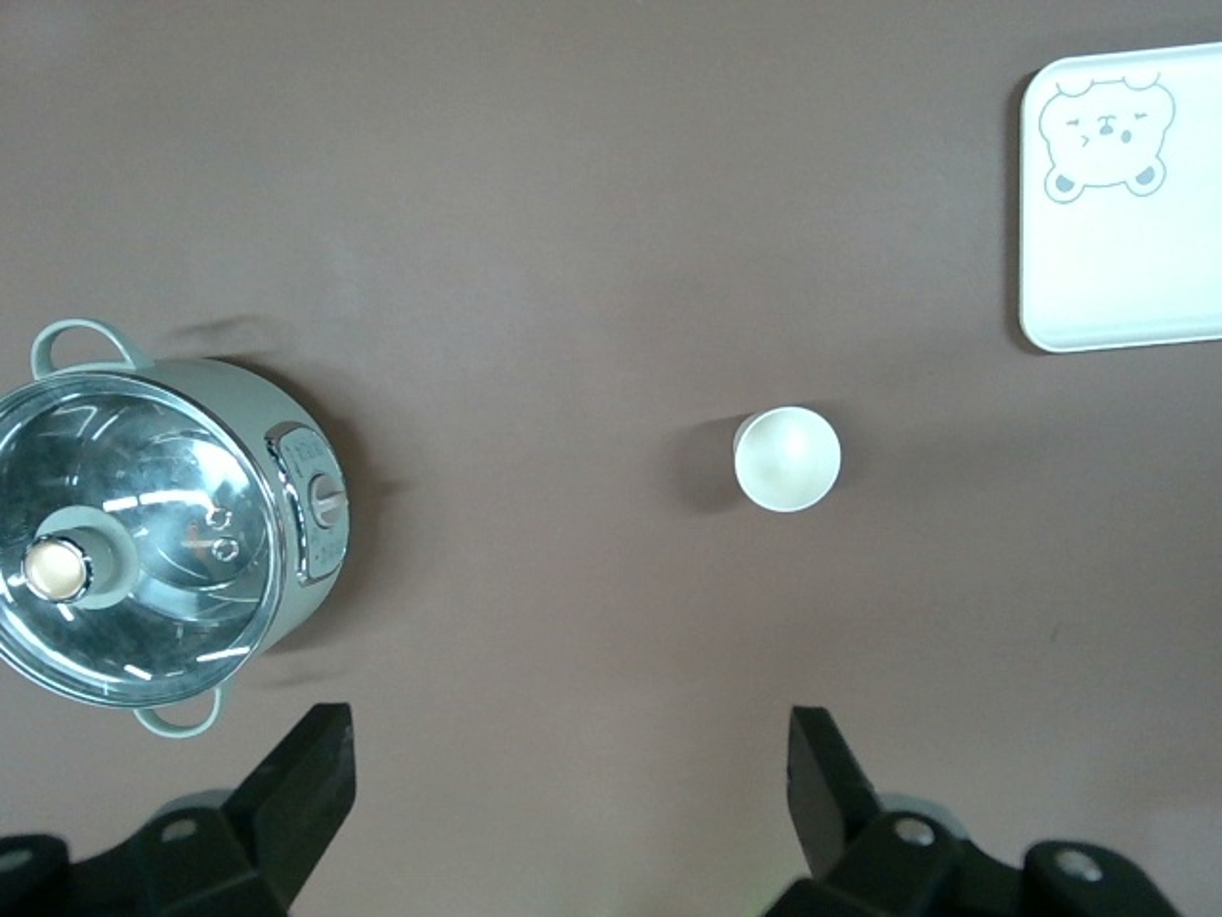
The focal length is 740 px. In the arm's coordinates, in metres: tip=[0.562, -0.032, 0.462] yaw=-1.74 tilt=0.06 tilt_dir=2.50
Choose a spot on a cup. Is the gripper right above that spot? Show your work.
Cup: pixel (787, 449)
Going straight down, the gripper lands at: (619, 463)
Gap right in the picture ~ 0.126 m
Gap up in the picture ~ 0.018 m
Picture right, in the arm's axes = (cos(yaw), sin(yaw)) = (cos(-1.74), sin(-1.74)) = (-0.168, -0.986)
Picture up, in the arm's axes = (-sin(yaw), cos(yaw)) = (0.986, -0.168)
Move = gap right * picture right + gap up * picture up = 0.126 * (-0.168, -0.986) + 0.018 * (0.986, -0.168) = (-0.003, -0.127) m
Goal = tip + move = (0.562, -0.032) + (-0.003, -0.127) = (0.559, -0.159) m
Distance to move = sqrt((-0.003)**2 + (-0.127)**2) = 0.127 m
Lined up (within 0.02 m)? 0.127 >= 0.02, so no
